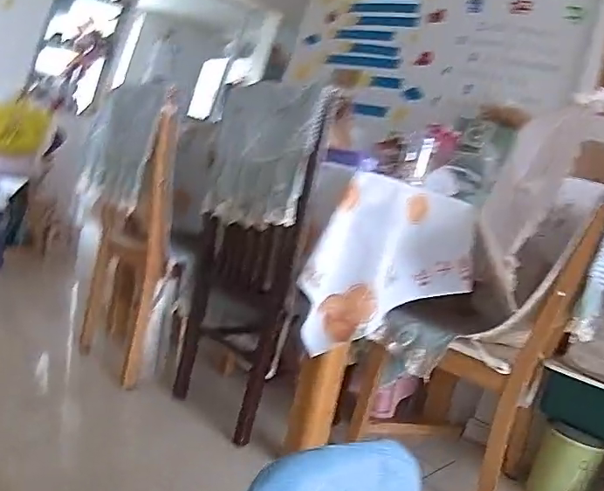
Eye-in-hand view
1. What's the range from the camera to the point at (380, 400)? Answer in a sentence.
The distance from the camera to the point at (380, 400) is 166.9 cm.
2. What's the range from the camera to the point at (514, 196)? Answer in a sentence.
The distance from the camera to the point at (514, 196) is 119.9 cm.
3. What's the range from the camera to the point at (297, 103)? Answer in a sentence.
The distance from the camera to the point at (297, 103) is 123.7 cm.
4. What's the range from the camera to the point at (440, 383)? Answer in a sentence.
The distance from the camera to the point at (440, 383) is 183.9 cm.
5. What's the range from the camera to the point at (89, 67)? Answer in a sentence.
The distance from the camera to the point at (89, 67) is 371.5 cm.
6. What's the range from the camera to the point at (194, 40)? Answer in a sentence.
The distance from the camera to the point at (194, 40) is 466.5 cm.
